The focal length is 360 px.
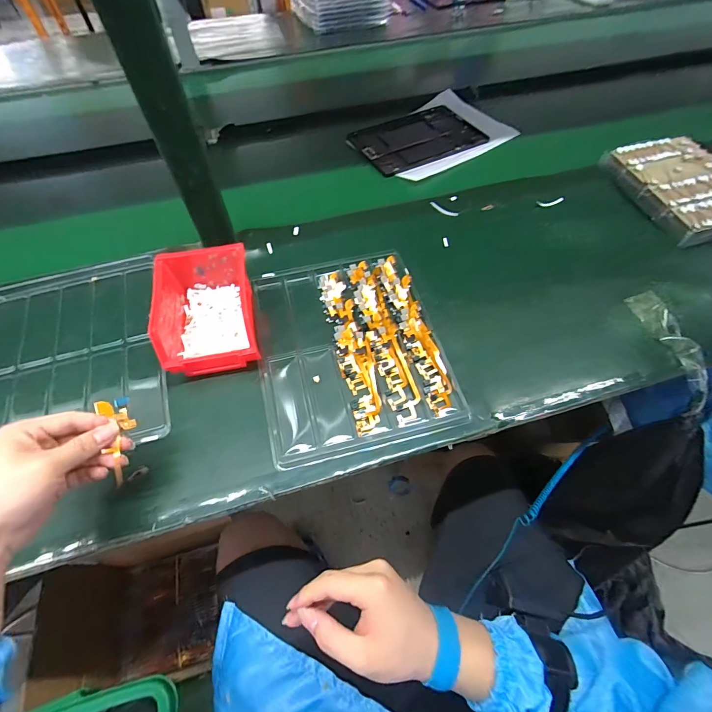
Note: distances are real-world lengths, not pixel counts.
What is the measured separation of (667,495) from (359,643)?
55.1 centimetres

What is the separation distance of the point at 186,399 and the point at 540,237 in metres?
0.560

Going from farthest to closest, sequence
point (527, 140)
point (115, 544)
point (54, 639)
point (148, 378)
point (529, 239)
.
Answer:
1. point (527, 140)
2. point (54, 639)
3. point (529, 239)
4. point (148, 378)
5. point (115, 544)

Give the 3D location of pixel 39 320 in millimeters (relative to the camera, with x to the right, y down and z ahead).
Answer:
(-414, -47, 472)

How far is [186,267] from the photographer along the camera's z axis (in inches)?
18.39

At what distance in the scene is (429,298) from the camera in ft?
2.136

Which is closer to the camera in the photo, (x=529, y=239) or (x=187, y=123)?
(x=187, y=123)

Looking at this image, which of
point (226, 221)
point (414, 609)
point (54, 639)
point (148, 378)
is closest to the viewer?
point (414, 609)

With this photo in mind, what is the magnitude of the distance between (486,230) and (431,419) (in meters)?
0.368

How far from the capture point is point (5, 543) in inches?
10.27

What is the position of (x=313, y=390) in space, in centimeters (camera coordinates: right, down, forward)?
(-5.0, 4.1, 42.5)

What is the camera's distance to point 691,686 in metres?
0.301

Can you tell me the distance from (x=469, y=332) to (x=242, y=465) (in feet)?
1.371

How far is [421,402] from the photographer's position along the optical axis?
16.22 inches

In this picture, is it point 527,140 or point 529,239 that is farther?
point 527,140

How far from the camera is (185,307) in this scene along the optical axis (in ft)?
1.582

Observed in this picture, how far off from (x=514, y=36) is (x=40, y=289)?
1873mm

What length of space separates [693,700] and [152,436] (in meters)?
0.534

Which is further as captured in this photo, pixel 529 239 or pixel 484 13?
pixel 484 13

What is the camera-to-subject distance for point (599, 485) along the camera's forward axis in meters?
0.640

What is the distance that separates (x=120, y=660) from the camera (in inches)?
30.01

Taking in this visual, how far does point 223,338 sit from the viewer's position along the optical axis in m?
0.448

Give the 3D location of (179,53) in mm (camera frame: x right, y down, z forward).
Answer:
(-434, -742, 896)
